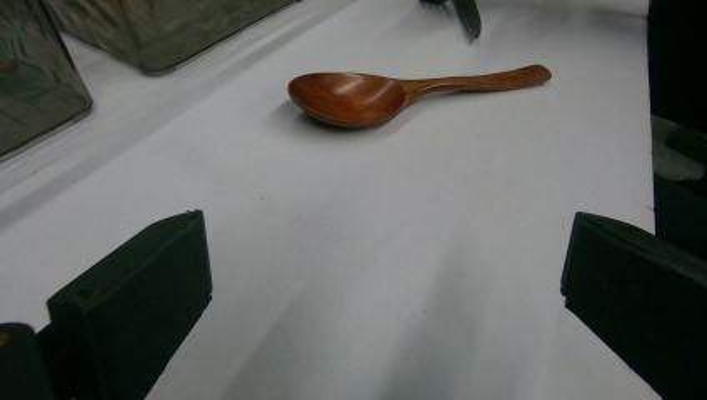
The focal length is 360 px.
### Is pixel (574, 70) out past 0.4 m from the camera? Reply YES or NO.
NO

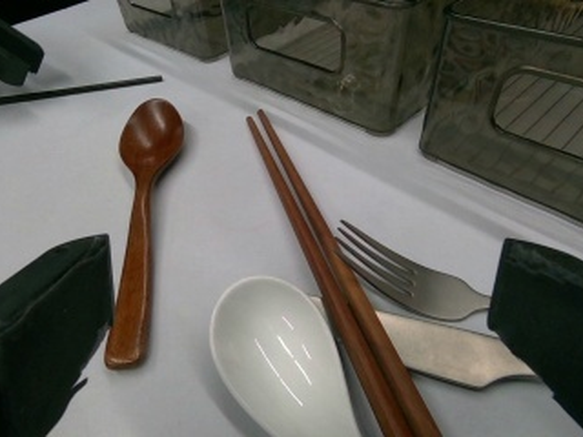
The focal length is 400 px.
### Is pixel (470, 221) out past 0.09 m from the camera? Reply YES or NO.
YES

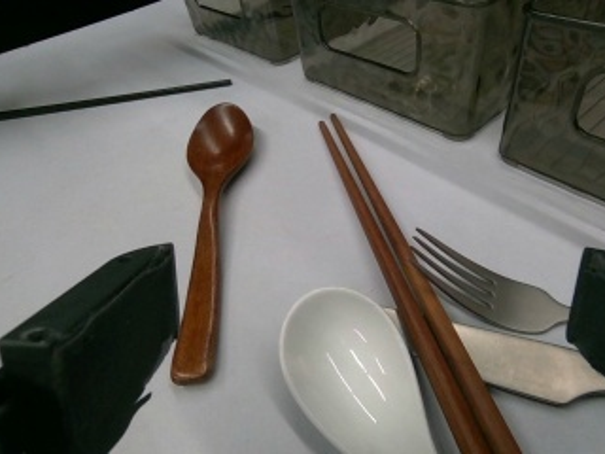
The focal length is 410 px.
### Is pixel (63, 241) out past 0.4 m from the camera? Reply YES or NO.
NO

